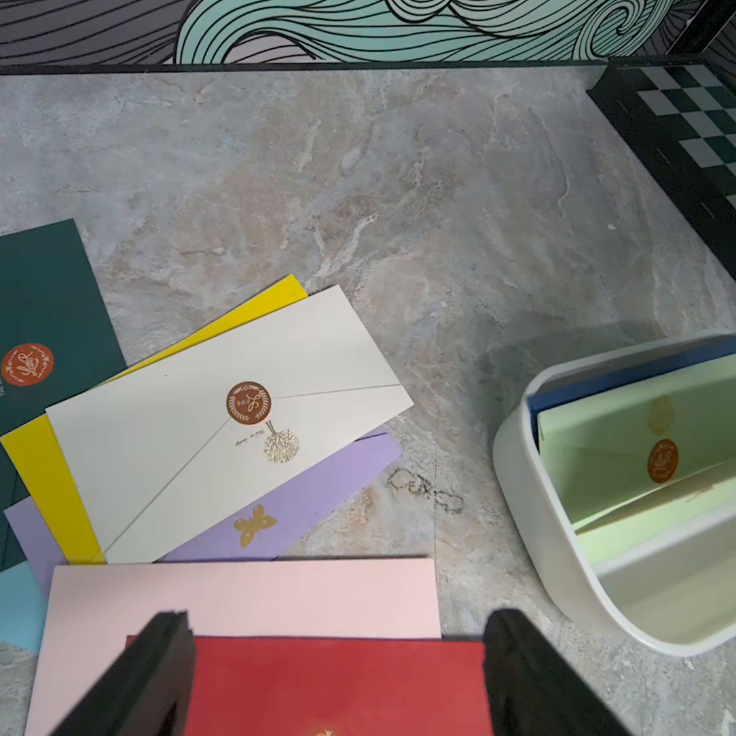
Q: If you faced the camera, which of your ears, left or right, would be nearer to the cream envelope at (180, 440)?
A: right
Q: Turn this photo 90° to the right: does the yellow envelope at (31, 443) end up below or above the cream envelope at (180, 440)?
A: above
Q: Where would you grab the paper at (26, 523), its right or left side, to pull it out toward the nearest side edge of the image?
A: left
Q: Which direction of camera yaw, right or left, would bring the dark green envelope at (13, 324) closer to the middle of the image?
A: left
